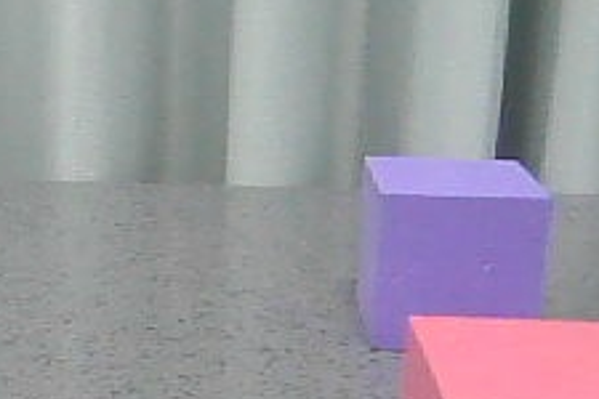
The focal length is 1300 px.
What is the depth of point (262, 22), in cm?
69.6
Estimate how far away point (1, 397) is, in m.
0.43
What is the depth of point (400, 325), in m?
0.48
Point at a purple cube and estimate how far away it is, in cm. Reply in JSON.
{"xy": [456, 227], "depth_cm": 46.7}
